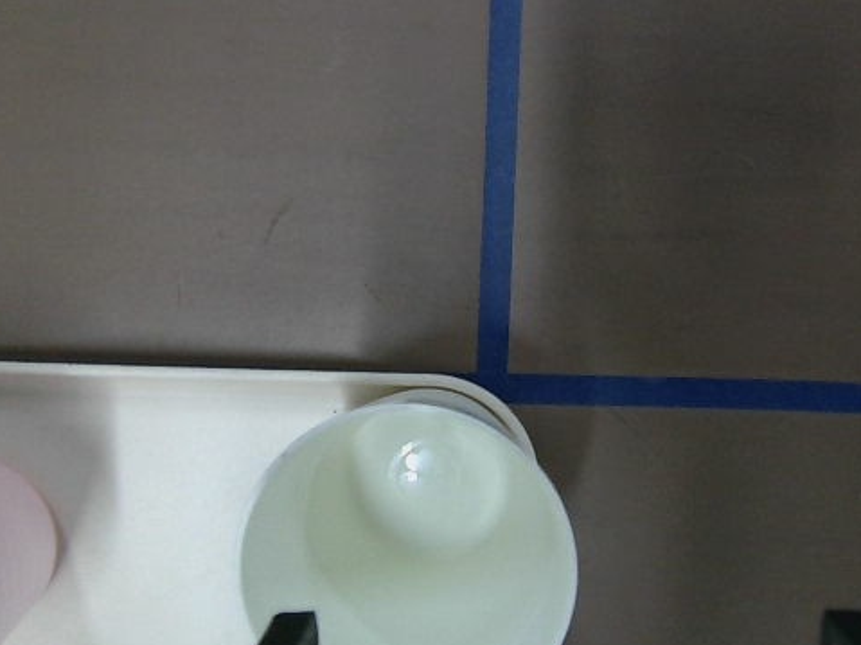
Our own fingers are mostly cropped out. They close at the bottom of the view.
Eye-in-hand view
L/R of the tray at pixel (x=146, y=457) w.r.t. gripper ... Left.
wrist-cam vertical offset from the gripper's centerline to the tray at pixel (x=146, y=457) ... 5 mm up.
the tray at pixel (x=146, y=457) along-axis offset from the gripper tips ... 104 mm.
